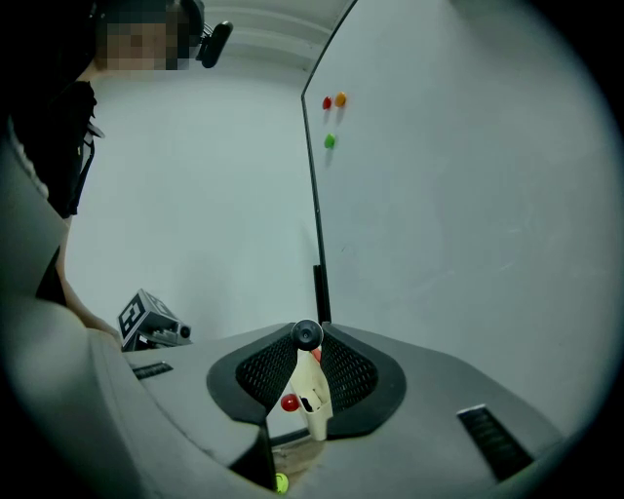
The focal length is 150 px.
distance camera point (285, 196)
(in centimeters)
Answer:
The camera sees point (285, 196) at a depth of 79.6 centimeters.
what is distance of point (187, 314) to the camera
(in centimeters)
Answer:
Looking through the camera, point (187, 314) is about 51.1 centimeters away.
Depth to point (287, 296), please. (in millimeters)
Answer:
Looking through the camera, point (287, 296) is about 715 millimeters away.
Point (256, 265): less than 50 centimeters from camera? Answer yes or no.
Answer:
no
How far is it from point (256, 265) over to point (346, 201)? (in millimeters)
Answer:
The distance of point (256, 265) from point (346, 201) is about 583 millimeters.
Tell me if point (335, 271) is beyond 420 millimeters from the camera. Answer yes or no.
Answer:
no
